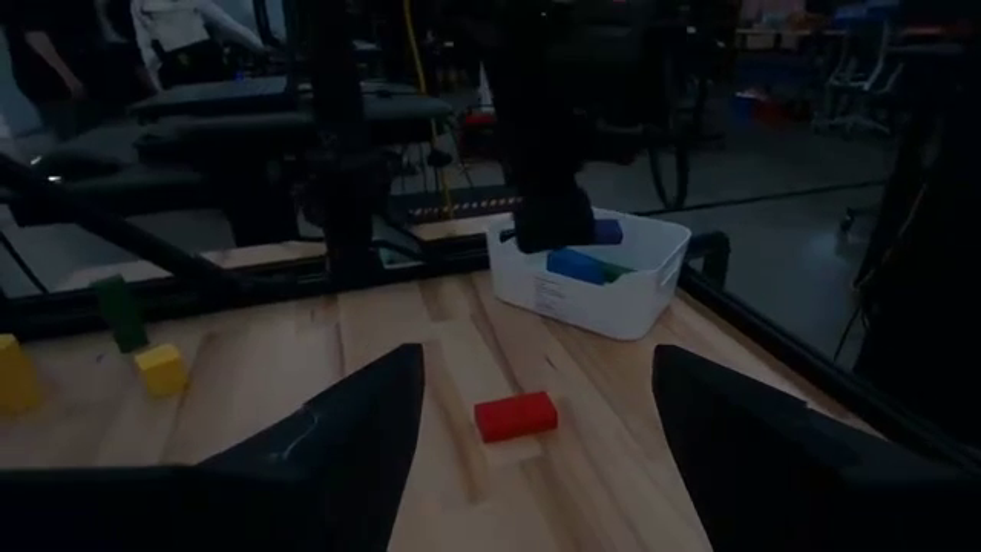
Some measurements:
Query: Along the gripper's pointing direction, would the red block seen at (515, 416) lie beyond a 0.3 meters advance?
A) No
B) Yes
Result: A
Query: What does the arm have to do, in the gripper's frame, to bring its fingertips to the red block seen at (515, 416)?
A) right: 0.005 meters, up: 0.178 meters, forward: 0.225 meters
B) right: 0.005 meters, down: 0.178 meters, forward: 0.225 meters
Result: B
